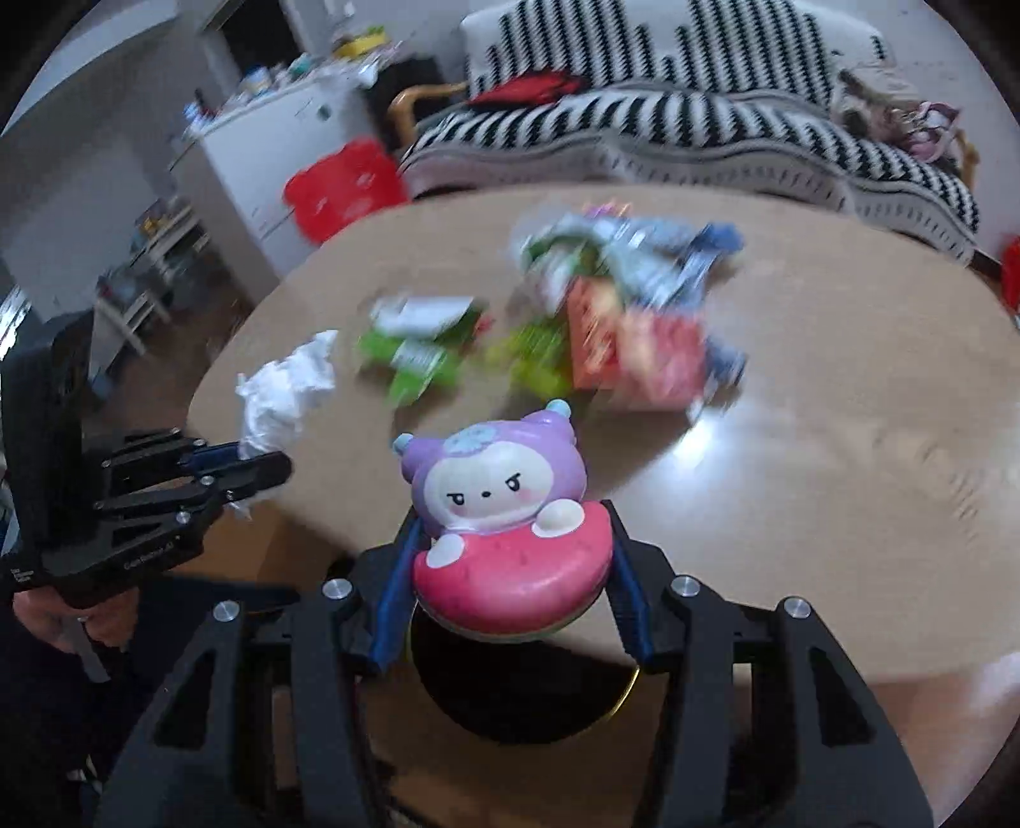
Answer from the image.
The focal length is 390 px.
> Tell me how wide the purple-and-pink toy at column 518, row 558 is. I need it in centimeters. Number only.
4.5
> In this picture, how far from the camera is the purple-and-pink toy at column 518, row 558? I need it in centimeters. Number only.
8.8
